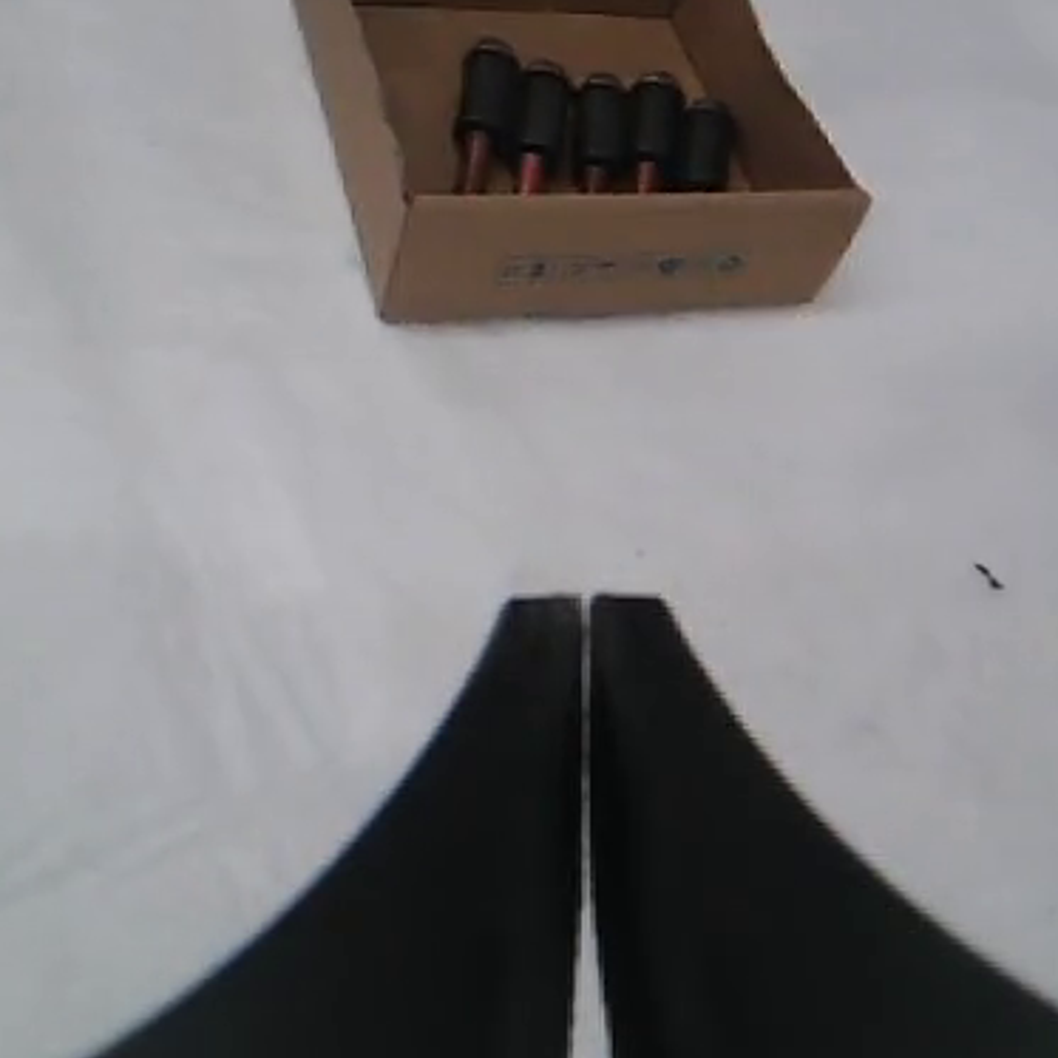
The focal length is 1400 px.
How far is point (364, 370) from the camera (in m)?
0.404
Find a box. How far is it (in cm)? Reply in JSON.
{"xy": [625, 259], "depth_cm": 41.8}
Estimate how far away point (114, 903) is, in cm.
30.1
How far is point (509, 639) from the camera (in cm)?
10.6
